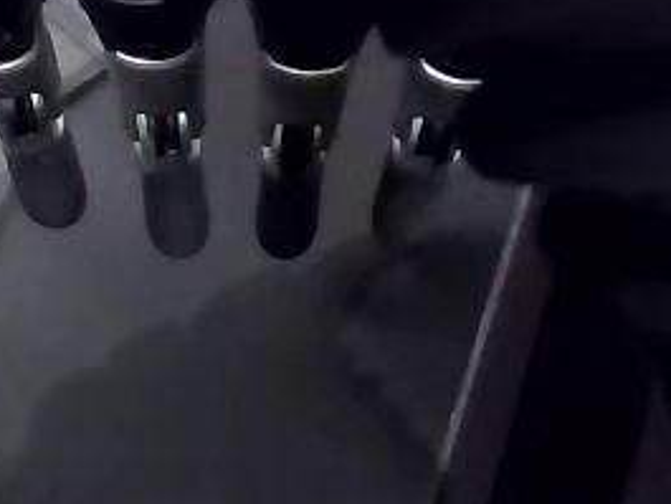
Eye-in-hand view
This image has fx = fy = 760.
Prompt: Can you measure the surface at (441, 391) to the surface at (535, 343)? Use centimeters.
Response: 1.6 cm

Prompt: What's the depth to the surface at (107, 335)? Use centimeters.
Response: 22.2 cm

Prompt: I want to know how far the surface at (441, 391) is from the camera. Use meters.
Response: 0.114 m

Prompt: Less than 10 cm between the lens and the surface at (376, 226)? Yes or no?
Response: no

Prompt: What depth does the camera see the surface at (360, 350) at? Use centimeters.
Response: 13.3 cm

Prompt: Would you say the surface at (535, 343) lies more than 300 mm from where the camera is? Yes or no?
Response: no

